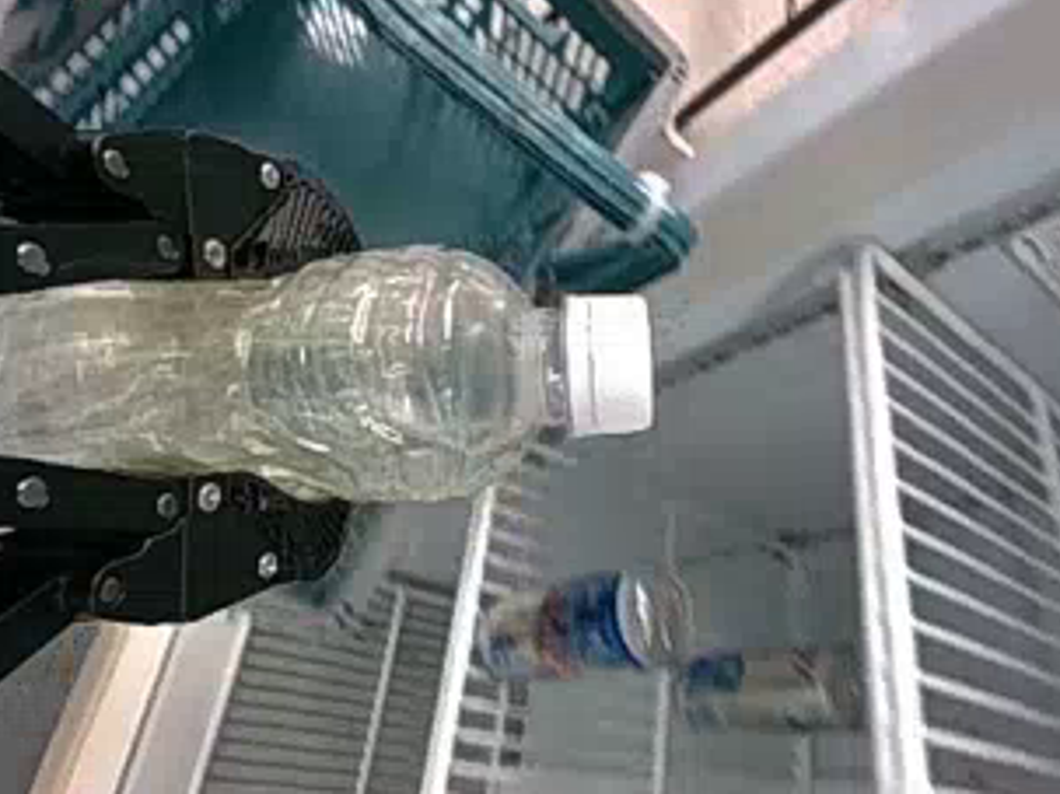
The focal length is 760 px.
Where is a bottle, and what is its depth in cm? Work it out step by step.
Location: (362, 379)
Edge pixels: (309, 267), (309, 498)
Size in the image = 498 - 267 = 231 px
Real size ≈ 4.6 cm
Depth = focal length · real size / size in the image = 760 · 4.6 / 231 = 15.1 cm
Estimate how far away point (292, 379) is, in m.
0.139
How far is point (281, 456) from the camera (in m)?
0.145
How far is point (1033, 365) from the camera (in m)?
0.405
